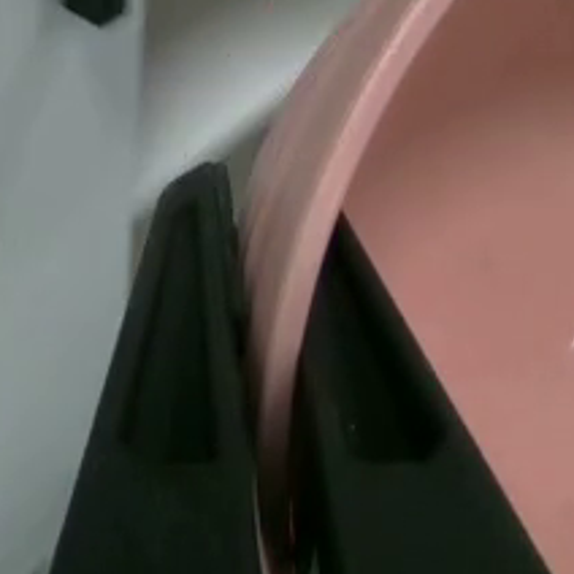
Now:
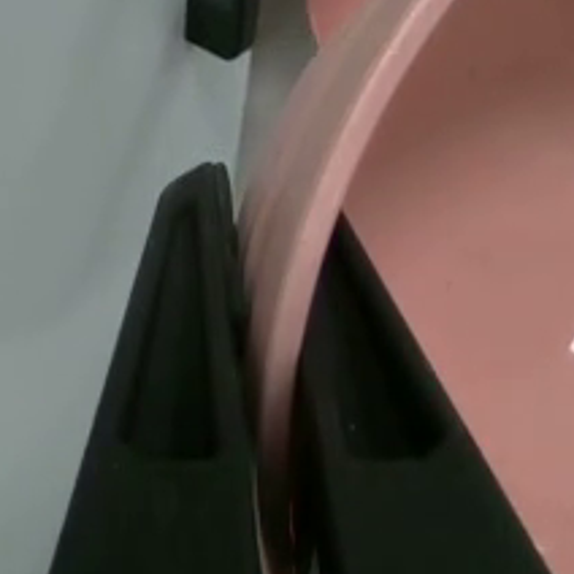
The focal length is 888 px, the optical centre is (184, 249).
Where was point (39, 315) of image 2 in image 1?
out of view
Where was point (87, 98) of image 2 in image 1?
out of view
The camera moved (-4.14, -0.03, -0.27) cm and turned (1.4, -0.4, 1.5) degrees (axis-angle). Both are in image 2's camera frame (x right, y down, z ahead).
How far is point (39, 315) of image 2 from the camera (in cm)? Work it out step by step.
Match in image 1: out of view, so can't triangulate
Estimated depth ≈ 33.3 cm
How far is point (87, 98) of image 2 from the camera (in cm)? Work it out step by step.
Match in image 1: out of view, so can't triangulate
Estimated depth ≈ 28.5 cm
